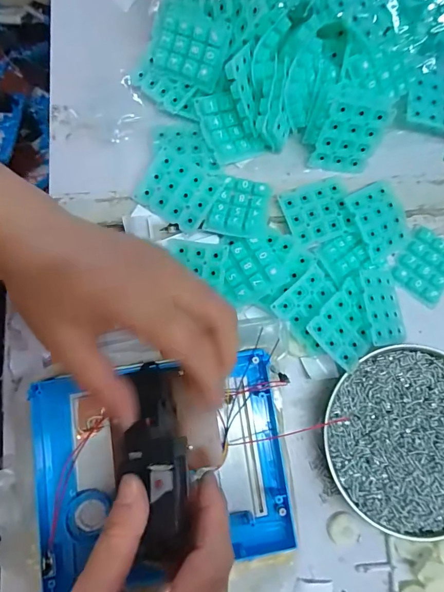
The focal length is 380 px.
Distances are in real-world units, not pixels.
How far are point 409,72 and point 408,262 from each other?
155mm

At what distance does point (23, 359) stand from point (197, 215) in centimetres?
18.0

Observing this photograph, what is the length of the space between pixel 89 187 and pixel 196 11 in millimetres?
161

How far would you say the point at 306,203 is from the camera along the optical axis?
12.68 inches

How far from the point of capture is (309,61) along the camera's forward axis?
0.297 metres

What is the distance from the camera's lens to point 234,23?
0.293 m

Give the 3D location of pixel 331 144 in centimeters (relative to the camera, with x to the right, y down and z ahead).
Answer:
(9.0, -12.5, 31.8)

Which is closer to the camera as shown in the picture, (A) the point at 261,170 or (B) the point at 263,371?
(B) the point at 263,371

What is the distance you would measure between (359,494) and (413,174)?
26.8cm

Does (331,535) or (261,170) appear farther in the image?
(261,170)

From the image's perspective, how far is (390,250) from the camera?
327mm

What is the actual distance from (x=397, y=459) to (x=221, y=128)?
11.50 inches

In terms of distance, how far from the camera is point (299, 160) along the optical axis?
0.335m

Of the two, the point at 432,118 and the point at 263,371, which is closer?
the point at 263,371

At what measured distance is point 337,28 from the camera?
0.322 meters

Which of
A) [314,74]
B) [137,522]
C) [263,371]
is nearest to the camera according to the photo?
[137,522]

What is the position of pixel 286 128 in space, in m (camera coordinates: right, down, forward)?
(0.053, -0.138, 0.317)

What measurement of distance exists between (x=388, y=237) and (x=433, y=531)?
0.735ft

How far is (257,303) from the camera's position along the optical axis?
1.017 ft

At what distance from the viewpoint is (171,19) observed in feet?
1.008

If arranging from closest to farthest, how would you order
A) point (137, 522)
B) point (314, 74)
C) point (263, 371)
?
point (137, 522)
point (263, 371)
point (314, 74)

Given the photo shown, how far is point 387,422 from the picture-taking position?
0.292 meters

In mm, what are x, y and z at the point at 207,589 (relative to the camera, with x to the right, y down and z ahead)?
(-6, 132, 173)
